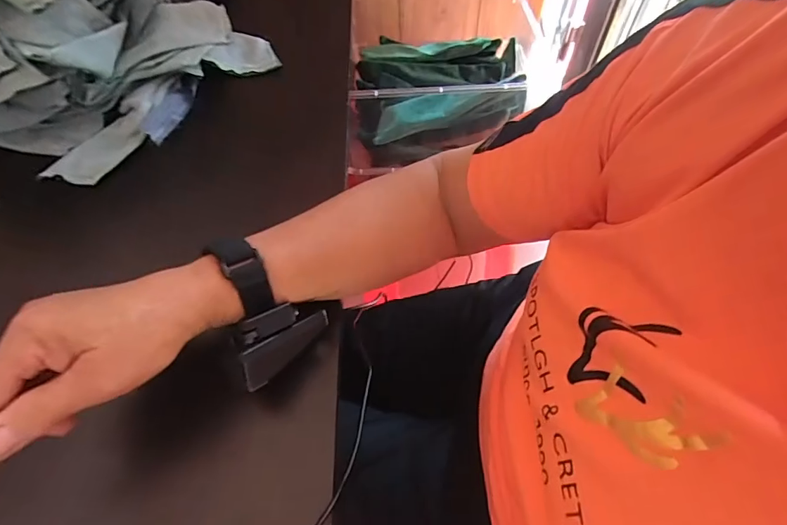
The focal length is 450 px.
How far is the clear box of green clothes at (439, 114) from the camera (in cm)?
67.8
